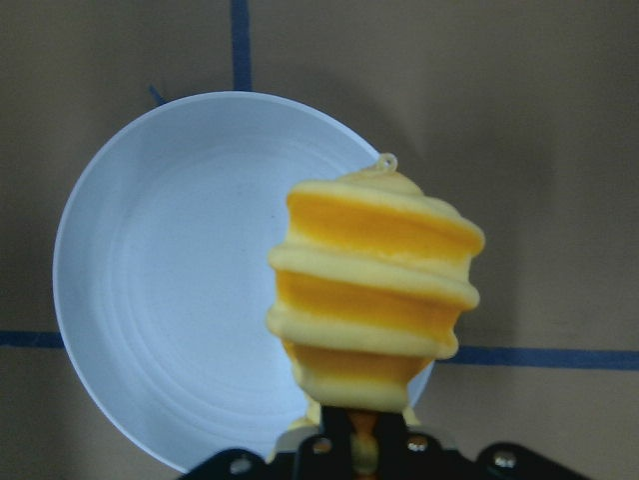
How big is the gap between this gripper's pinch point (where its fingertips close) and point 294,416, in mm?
107

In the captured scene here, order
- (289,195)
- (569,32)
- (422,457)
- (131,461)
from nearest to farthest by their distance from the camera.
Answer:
(422,457), (289,195), (569,32), (131,461)

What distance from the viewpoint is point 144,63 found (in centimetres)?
25.3

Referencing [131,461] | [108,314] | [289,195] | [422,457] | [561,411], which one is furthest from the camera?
[131,461]

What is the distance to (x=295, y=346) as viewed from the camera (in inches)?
5.01

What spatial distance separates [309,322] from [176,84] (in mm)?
183

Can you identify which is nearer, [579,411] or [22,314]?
[579,411]

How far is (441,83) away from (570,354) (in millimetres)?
151

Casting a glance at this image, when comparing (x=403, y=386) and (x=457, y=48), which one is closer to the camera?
(x=403, y=386)

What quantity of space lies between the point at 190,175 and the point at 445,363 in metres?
0.169

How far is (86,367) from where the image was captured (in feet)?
0.813

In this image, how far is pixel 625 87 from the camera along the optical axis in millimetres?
216

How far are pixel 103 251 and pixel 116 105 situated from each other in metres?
0.082

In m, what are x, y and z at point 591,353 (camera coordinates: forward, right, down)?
(0.232, 0.134, 0.059)

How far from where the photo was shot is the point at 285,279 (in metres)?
0.128

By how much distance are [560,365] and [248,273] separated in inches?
6.67

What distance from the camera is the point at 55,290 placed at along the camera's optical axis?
24.2 cm

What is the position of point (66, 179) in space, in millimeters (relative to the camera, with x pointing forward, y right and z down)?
(268, -151, -33)

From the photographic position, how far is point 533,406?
0.786ft

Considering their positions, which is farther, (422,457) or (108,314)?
(108,314)

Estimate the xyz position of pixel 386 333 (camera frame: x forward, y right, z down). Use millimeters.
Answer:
(121, 16, 25)

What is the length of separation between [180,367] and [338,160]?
0.485 ft

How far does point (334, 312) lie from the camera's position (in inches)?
4.85

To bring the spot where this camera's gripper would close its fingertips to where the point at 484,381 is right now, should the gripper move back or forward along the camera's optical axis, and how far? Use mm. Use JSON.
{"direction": "forward", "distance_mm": 82}

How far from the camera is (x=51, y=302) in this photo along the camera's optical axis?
0.917ft

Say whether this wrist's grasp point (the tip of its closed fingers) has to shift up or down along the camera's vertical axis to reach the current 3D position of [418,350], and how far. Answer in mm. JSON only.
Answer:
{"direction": "up", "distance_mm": 30}

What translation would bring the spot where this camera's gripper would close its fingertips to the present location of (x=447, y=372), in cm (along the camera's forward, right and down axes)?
(8.5, 5.4, 1.2)
